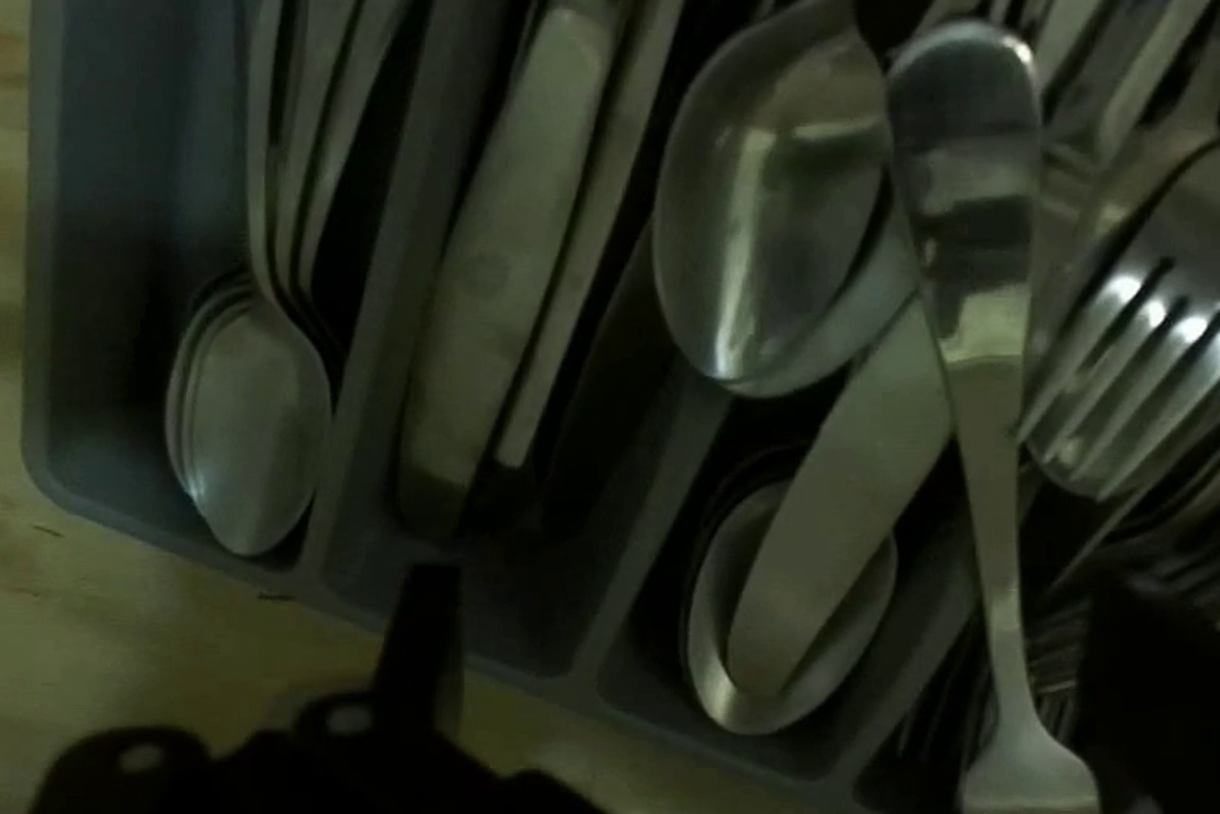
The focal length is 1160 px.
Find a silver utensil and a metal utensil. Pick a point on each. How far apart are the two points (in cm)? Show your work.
Silver utensil: pixel (964, 92), depth ≈ 18.3 cm
Metal utensil: pixel (775, 143), depth ≈ 19.2 cm
Offset across the image ≈ 2.9 cm
Depth offset = 19.2 - 18.3 = 0.9 cm
Distance = √(offset across the image² + depth offset²) = √(2.9² + 0.9²) = 3.0 cm
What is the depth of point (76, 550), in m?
0.33
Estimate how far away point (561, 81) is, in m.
0.20
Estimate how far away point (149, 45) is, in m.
0.22
